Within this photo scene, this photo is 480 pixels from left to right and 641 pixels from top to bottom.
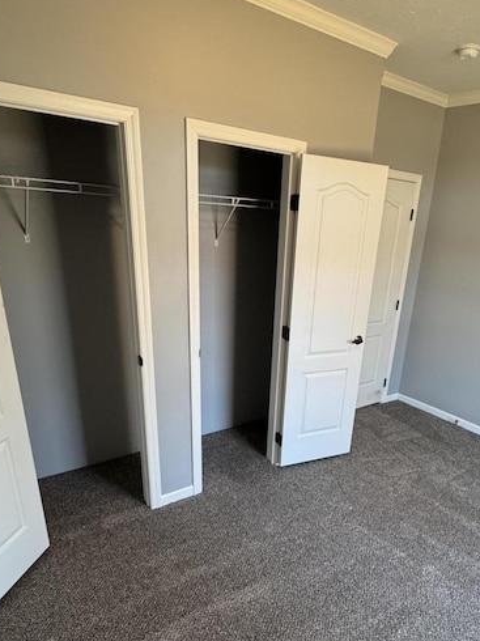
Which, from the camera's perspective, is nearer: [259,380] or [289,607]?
[289,607]

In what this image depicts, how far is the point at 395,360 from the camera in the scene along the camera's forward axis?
4.18 meters

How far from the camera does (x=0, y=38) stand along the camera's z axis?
1.95 m

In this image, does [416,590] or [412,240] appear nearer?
[416,590]

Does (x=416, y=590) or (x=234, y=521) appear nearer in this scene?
(x=416, y=590)

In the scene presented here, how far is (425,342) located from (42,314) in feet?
10.6

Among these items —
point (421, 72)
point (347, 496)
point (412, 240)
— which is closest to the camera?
point (347, 496)

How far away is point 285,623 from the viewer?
1.73 meters

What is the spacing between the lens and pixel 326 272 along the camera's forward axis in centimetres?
279

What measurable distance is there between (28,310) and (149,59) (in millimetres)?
1497

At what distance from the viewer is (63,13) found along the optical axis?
204 centimetres

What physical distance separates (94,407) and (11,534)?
44.4 inches

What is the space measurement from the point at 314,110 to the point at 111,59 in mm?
1110

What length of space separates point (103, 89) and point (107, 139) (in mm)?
738

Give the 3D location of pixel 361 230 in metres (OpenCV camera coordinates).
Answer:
(0.81, -0.54, 2.85)

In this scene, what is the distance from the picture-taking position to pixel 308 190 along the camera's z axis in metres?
2.64

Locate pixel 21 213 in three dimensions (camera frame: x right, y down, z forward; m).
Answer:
(-1.17, -0.53, 2.71)

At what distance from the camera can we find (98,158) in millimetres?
2868

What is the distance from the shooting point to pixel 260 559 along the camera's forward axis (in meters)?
2.13

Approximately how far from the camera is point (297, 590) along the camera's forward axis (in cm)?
191

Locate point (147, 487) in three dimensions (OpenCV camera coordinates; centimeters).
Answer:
(-55, 103, 253)

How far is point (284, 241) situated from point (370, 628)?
219 cm

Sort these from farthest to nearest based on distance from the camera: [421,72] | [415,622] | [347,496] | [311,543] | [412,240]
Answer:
[412,240] → [421,72] → [347,496] → [311,543] → [415,622]
